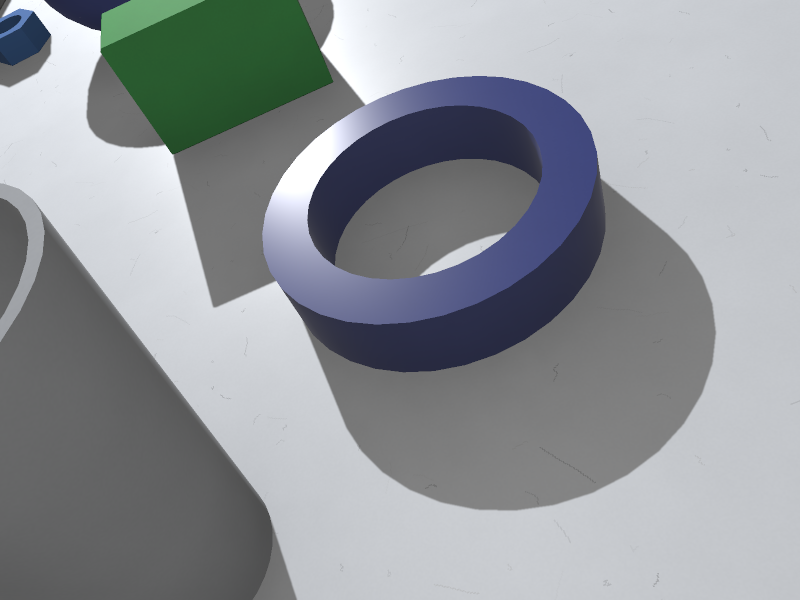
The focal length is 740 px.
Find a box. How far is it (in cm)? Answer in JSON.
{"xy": [211, 62], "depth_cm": 30.8}
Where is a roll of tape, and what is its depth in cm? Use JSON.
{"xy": [470, 291], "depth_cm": 19.8}
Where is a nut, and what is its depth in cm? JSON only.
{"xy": [21, 36], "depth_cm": 44.7}
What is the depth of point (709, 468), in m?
0.173
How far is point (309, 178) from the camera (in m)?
0.250
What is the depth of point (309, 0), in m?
0.386
